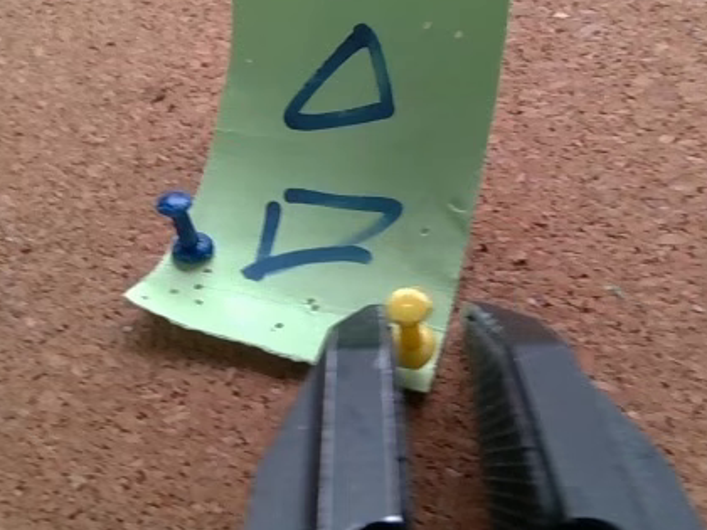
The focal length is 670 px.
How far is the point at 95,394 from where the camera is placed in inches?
4.11

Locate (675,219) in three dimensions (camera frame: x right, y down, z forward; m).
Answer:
(0.055, -0.008, 0.115)

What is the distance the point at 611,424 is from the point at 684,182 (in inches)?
2.73

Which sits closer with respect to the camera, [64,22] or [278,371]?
[278,371]

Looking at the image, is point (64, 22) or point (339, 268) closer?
point (339, 268)

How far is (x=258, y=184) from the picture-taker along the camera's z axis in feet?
0.403

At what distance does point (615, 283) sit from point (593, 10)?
0.230 feet

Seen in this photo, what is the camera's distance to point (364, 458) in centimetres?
6.2

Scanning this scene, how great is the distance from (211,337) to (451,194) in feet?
0.154

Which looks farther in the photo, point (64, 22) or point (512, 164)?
point (64, 22)

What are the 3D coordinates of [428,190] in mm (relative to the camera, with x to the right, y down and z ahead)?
(13, -13, 114)

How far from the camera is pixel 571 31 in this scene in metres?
0.144

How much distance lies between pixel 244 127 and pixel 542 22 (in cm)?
7.0

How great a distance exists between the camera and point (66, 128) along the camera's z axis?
140mm

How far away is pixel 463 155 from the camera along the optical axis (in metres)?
0.112

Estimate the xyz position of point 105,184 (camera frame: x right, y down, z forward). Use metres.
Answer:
(-0.049, -0.016, 0.130)

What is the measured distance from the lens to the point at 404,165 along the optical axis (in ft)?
0.379

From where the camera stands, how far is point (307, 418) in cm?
7.0

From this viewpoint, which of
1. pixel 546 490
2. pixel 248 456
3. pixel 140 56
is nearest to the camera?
pixel 546 490

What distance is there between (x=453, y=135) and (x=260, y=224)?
0.123ft

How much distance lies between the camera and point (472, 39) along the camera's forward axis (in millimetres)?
107

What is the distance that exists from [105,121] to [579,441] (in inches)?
4.58

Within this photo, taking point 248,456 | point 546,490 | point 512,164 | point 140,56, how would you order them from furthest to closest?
1. point 140,56
2. point 512,164
3. point 248,456
4. point 546,490
